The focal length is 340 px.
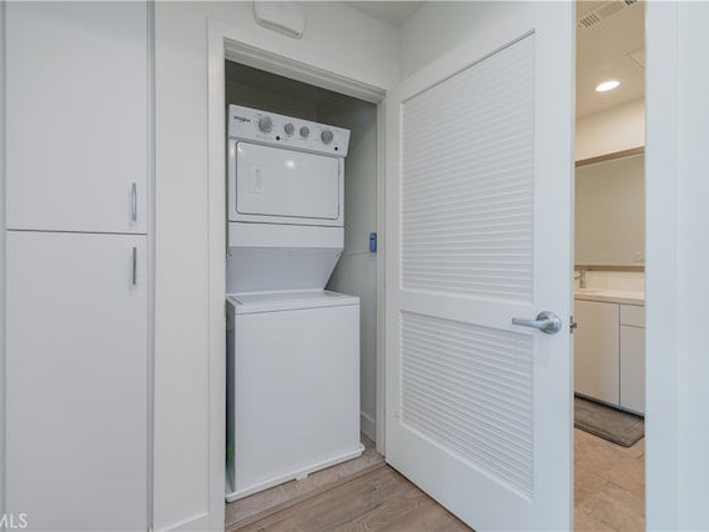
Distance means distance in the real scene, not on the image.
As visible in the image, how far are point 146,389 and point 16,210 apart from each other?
0.73 meters

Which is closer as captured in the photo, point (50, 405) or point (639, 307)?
point (50, 405)

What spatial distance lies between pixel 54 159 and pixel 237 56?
0.85 meters

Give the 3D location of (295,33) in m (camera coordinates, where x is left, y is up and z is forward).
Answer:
(0.27, 1.06, 1.53)

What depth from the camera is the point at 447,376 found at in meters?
1.53

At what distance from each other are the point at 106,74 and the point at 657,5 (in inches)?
66.9

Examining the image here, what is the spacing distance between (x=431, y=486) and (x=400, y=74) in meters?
2.10

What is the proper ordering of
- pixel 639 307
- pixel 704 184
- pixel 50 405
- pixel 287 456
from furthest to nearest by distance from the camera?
pixel 639 307 → pixel 287 456 → pixel 50 405 → pixel 704 184

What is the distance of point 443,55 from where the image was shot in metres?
1.55

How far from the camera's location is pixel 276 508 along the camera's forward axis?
1.53m

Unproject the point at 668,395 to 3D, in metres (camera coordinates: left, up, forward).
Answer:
(-0.83, -0.34, 0.92)

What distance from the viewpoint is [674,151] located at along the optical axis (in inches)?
35.9

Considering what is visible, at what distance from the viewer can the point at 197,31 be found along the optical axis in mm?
1315

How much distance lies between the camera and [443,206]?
152cm

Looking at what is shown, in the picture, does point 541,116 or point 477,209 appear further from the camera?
point 477,209

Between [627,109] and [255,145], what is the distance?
9.55 ft

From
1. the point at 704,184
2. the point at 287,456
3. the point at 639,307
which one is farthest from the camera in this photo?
the point at 639,307

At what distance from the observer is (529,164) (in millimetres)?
1200

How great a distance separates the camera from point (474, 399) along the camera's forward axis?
55.3 inches

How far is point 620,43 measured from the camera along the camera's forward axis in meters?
1.93

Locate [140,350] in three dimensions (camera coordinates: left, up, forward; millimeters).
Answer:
(796, -312, 1223)

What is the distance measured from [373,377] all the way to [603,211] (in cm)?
252
